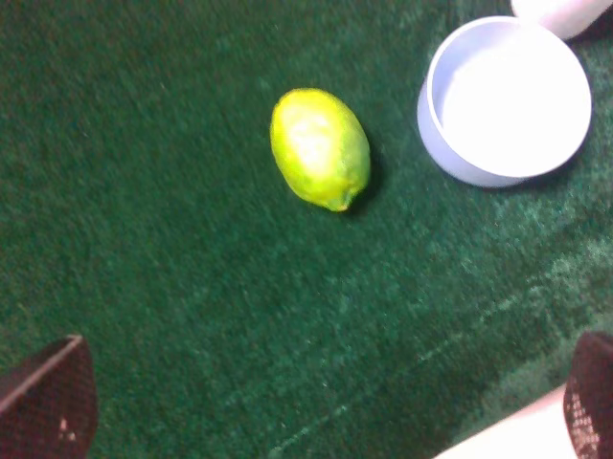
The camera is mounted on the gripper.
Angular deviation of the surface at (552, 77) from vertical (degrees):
25°
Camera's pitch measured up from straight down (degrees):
11°
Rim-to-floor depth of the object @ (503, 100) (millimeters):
40 mm
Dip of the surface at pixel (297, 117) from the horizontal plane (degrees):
22°
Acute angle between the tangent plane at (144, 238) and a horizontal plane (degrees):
0°
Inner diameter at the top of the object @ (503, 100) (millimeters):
109 mm
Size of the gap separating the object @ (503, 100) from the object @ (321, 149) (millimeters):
48 mm
